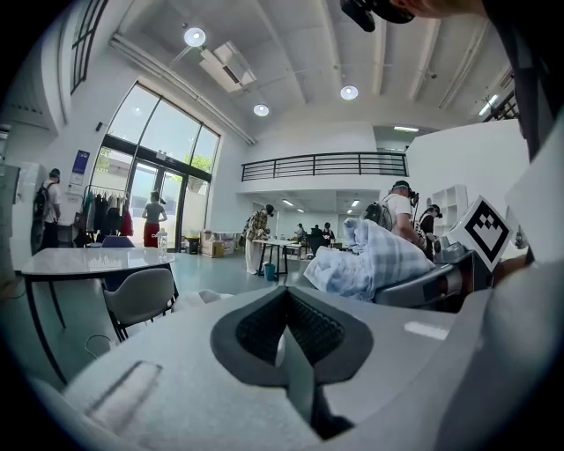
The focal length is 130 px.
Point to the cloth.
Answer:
(371, 261)

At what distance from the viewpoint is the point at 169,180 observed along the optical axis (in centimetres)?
287.6

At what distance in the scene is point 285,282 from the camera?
7.598 feet

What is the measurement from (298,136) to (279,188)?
2.066 meters

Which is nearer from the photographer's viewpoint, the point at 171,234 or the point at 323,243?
the point at 323,243

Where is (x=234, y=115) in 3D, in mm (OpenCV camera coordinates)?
(-1837, -4069, 4090)

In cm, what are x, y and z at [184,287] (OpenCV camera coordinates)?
(-146.3, 95.9, 160.1)

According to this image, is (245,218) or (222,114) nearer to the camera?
(222,114)

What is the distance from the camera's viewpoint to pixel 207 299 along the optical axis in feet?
3.134

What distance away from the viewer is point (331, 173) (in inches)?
151.16

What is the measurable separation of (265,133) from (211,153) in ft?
7.474

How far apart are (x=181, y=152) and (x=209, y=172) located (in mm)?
1155

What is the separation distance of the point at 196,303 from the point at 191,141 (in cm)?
456.1

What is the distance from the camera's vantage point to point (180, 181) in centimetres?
317.5

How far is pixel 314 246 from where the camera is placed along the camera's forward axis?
2274mm

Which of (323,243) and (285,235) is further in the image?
(285,235)

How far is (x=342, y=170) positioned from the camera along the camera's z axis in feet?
12.220

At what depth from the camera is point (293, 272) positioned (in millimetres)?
2899
